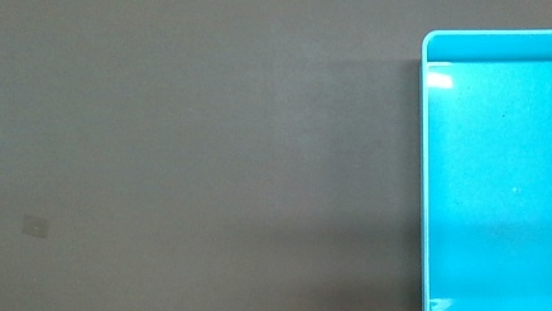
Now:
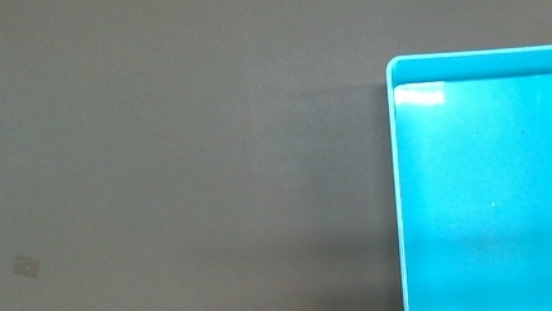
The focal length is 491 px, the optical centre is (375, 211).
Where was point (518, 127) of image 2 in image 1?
[545, 112]
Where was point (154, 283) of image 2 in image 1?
[167, 251]
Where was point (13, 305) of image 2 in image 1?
[20, 265]
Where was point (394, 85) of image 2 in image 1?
[428, 61]
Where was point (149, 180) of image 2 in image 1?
[167, 144]
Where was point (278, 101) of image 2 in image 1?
[304, 71]
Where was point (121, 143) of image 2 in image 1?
[140, 105]
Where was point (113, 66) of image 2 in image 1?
[134, 24]
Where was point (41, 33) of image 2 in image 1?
out of view
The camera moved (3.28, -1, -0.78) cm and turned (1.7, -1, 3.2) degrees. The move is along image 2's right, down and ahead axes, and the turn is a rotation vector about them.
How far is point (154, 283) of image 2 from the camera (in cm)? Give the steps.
Same point in image 1: (167, 251)
Lens distortion: small
With the camera's turn undone = (167, 251) rotated by (-1.7, 1, -3.2) degrees = (179, 277)
Parallax in x = 179 − 154 = 25 px
Pixels from centre = 179 − 375 = -196 px
Depth = (focal length × move right − pixels from centre × move ahead) / parallax = (491 × 3.28 − (-196) × (-0.78)) / 25 = (1610.48 − 152.88) / 25 = 1457.6 / 25 = 58.3 cm
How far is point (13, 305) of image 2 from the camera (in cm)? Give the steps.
Same point in image 1: (20, 265)
Lens distortion: too large to triangulate
Estimated depth ≈ 57.9 cm
